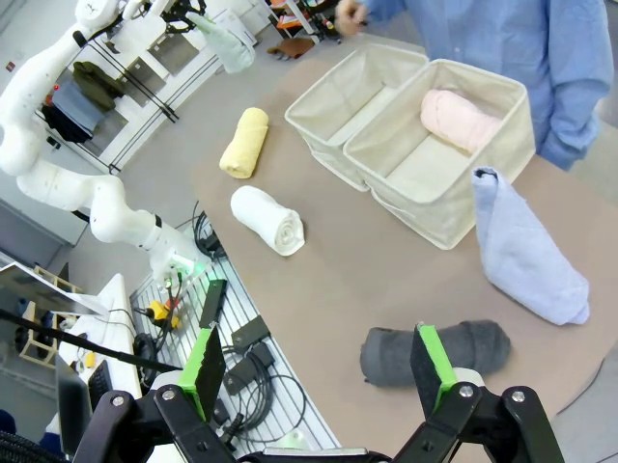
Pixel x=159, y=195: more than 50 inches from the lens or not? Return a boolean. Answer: true
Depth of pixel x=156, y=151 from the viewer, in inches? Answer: Close to 142.4 inches.
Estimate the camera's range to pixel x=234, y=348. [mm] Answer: I'd say 844 millimetres.
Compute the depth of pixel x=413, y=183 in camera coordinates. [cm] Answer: 65.1 centimetres from the camera.
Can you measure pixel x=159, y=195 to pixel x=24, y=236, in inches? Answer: Around 99.9 inches.
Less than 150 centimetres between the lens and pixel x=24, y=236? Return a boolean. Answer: false
